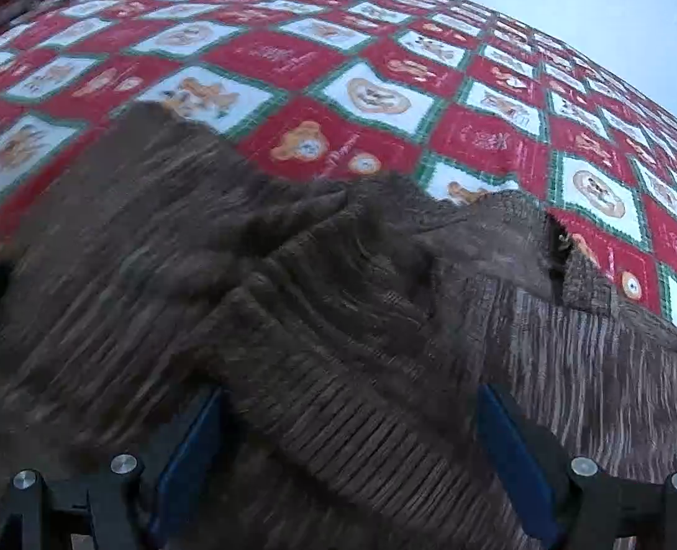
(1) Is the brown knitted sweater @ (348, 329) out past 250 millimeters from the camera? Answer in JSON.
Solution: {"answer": false}
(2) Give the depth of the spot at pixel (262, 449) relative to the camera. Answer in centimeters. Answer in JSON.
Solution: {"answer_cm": 10.1}
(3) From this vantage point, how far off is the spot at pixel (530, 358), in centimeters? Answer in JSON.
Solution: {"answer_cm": 12.7}
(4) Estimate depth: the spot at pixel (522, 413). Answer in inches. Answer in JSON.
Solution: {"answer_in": 3.5}
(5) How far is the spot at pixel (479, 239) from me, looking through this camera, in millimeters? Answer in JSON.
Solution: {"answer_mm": 159}
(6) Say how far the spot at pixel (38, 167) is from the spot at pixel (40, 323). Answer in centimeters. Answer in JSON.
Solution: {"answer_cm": 11.0}
